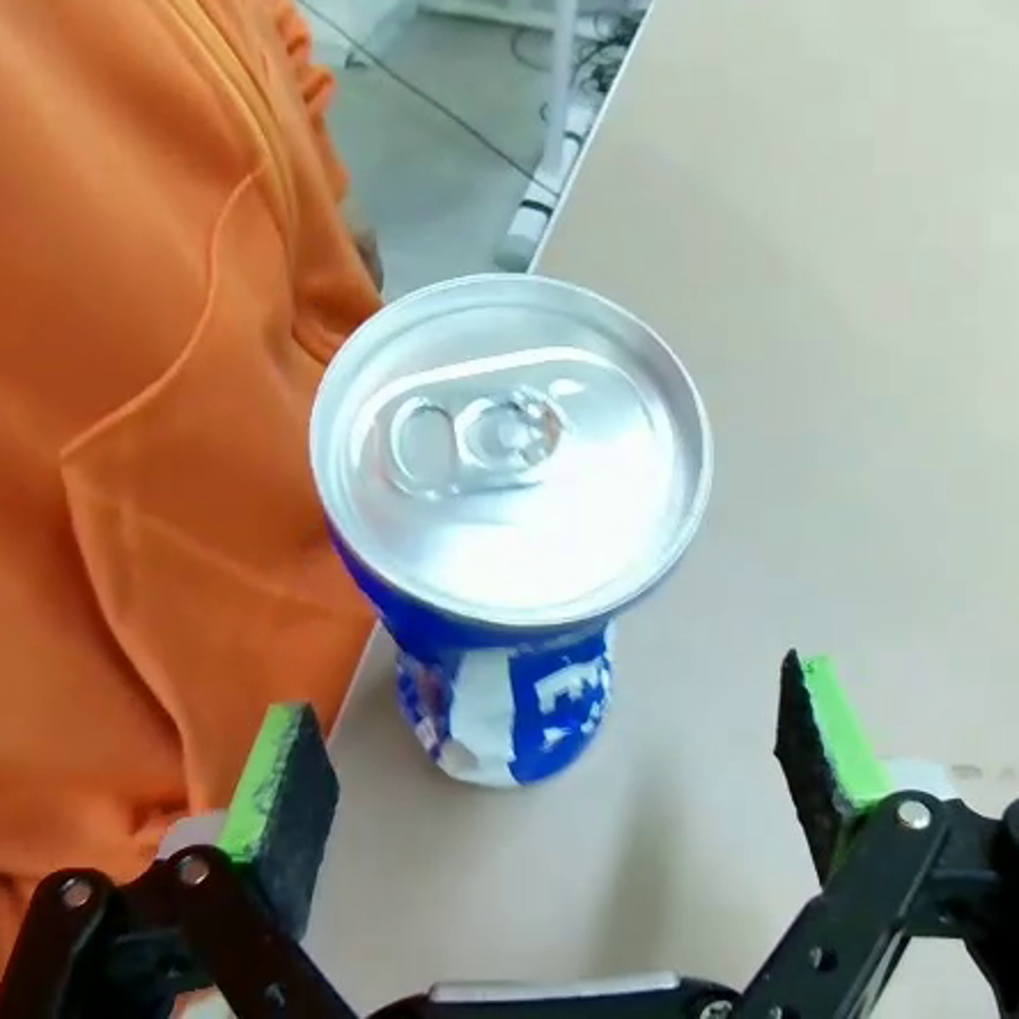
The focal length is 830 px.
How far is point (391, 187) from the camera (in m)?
1.53
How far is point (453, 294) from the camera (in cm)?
11.6
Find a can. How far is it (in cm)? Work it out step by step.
Position in the image: (508, 524)
Endpoints: (358, 583), (710, 442)
Size in the image = sqrt((710 - 358)^2 + (583 - 442)^2) = 379 px
Real size: about 4.9 cm
Depth = focal length * real size / size in the image = 830 * 4.9 / 379 = 10.7 cm
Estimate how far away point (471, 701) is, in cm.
13.7
